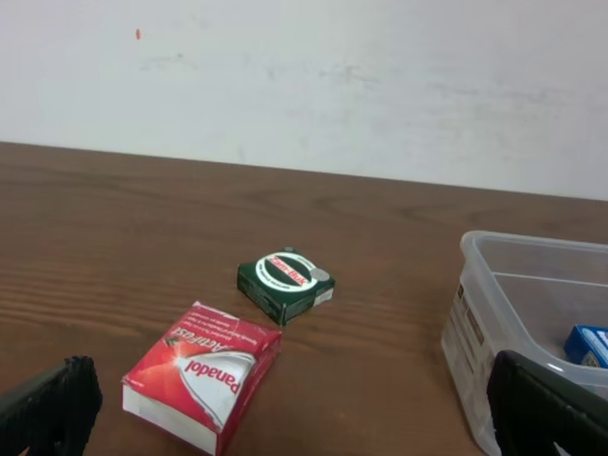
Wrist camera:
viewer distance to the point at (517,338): 22.1 centimetres
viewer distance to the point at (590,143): 60.8 centimetres
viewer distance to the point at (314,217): 50.8 centimetres
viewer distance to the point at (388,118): 58.4 centimetres
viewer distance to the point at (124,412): 25.8 centimetres
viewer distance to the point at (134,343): 30.6 centimetres
